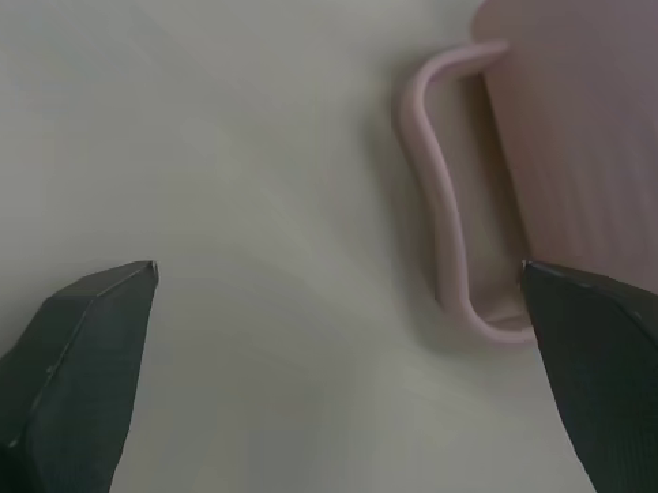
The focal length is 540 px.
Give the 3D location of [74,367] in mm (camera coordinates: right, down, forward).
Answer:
(-31, 15, 64)

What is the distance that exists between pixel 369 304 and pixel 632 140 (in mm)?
67

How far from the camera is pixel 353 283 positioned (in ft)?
0.42

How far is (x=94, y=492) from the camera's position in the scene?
7.0cm

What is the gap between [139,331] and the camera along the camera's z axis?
0.293ft

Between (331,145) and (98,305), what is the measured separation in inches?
2.95

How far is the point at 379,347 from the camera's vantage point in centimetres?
13.1

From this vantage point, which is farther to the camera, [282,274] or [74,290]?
[282,274]

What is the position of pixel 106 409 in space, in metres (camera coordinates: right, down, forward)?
(-0.031, 0.023, 0.074)

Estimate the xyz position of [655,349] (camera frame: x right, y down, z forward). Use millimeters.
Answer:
(40, 13, 67)

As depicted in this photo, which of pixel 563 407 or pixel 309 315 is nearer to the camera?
pixel 563 407

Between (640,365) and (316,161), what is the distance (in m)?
0.08

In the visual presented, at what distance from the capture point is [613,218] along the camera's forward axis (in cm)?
12.3

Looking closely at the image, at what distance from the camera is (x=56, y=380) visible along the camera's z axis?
0.197ft

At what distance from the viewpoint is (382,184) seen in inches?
5.37

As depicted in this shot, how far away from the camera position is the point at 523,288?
10.0 centimetres

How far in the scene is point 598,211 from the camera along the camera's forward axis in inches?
4.96

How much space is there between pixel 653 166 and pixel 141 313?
0.11 m

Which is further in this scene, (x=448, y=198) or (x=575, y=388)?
(x=448, y=198)

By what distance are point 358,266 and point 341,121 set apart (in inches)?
1.42

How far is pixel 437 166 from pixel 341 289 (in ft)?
0.12
